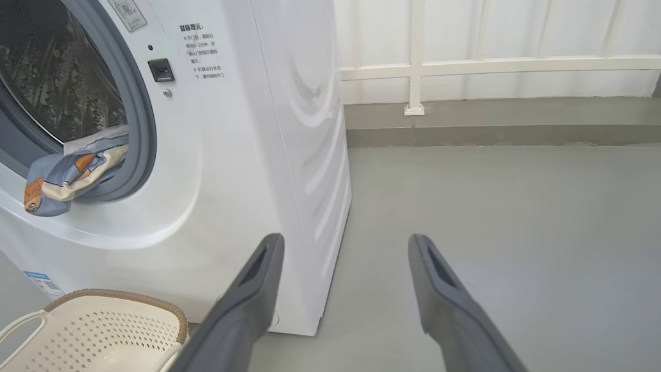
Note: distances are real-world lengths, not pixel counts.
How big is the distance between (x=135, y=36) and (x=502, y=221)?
2.499 feet

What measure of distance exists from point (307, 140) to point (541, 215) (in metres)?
0.604

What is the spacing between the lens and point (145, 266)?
19.62 inches

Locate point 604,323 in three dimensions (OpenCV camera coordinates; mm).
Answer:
(453, 228, 489)

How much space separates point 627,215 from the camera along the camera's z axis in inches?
26.65

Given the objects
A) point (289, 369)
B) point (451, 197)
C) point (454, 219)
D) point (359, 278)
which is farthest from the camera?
point (451, 197)

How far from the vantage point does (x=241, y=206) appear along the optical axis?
383 mm

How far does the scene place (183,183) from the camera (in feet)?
1.307

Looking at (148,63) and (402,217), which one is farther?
(402,217)

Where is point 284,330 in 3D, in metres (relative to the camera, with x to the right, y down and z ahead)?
(-0.080, 0.254, 0.544)

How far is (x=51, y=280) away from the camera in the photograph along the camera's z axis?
23.19 inches

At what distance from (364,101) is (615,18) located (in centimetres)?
82.0

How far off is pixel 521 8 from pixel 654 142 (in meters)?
0.573

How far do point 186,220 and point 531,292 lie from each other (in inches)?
23.49

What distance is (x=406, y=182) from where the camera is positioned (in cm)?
91.1

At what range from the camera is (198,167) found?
14.29 inches

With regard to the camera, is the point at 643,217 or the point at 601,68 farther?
the point at 601,68

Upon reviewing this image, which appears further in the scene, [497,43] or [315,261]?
[497,43]

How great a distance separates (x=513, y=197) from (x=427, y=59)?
0.556 m

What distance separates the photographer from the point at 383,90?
1.200m

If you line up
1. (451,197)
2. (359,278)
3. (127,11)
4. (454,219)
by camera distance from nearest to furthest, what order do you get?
(127,11), (359,278), (454,219), (451,197)

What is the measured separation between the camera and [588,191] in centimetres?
76.3

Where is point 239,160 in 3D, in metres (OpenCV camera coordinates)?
(-0.099, -0.027, 0.344)
